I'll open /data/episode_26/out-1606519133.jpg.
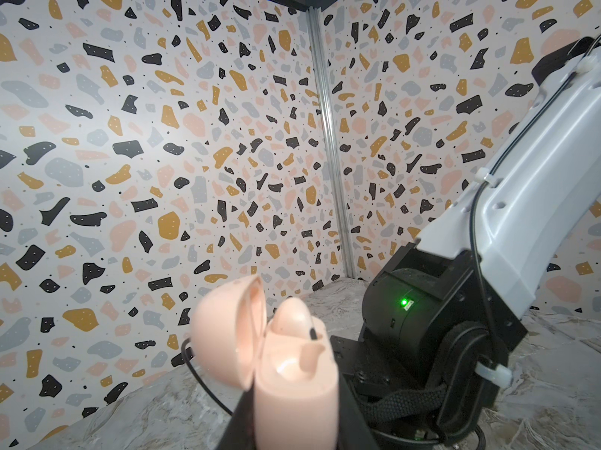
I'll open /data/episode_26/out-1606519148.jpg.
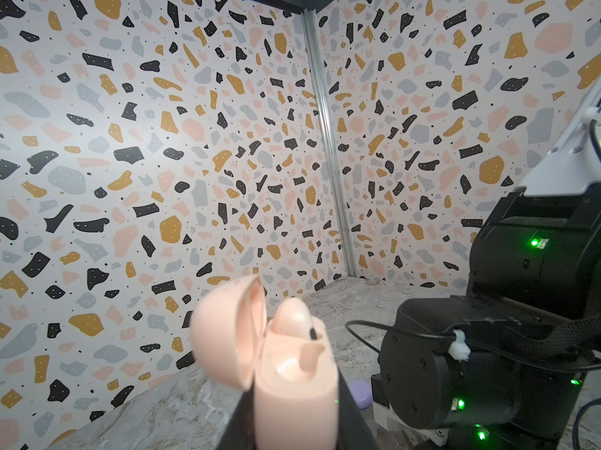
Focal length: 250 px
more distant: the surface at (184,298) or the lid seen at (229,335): the surface at (184,298)
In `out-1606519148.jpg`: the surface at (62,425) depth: 48.5cm
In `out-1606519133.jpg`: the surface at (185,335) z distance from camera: 65.3cm
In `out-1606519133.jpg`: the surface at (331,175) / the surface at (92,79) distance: 74.0cm
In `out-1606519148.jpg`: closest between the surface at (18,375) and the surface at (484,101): the surface at (18,375)
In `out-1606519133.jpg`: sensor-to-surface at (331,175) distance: 100.8cm
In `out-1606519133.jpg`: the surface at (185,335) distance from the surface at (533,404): 70.7cm
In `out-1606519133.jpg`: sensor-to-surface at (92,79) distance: 54.1cm
